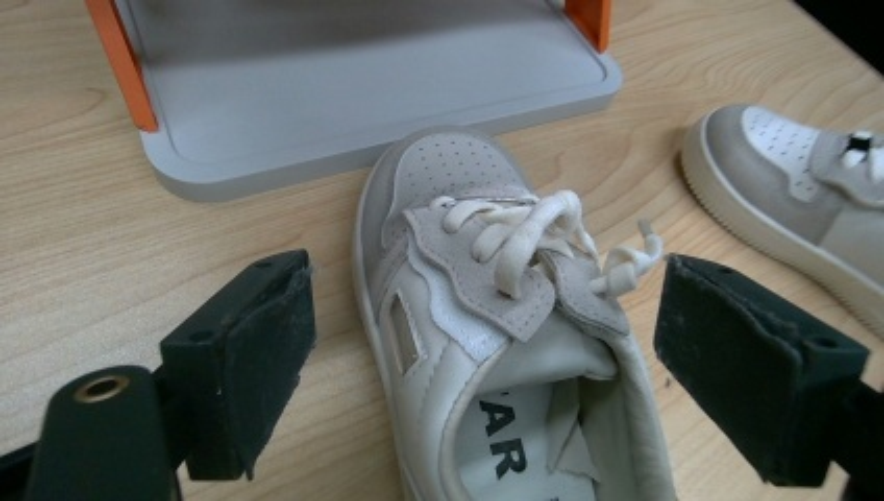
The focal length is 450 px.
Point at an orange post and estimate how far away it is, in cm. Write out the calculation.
Position in the image: (597, 32)
Opposite edges: (576, 26), (609, 26)
Size in pixels = 609 − 576 = 33 px
Actual size ≈ 1.9 cm
Depth = focal length × actual size ÷ size in pixels = 450 × 1.9 ÷ 33 = 25.9 cm
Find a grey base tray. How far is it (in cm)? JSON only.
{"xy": [292, 82], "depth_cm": 20.3}
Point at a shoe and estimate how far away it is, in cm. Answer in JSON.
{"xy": [784, 176], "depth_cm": 21.3}
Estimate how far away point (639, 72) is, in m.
0.281
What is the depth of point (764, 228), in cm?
22.2
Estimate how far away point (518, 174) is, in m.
0.164
